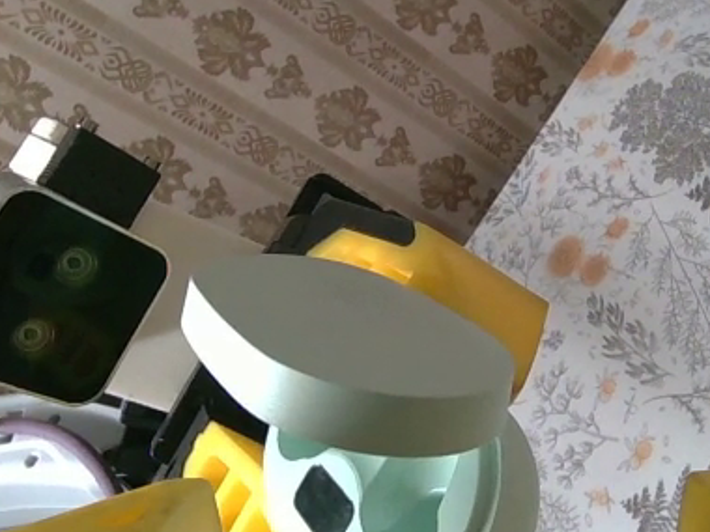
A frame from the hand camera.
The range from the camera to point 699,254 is 49.5 centimetres.
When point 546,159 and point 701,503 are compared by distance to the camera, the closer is point 701,503.
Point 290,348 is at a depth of 10.3 centimetres.
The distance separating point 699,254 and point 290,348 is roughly 46.7 centimetres.
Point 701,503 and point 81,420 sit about 29.8 centimetres from each other.
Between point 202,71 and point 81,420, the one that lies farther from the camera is point 202,71.
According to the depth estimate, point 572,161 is 66.0 centimetres from the camera.
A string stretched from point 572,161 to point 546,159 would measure 4.0 centimetres.
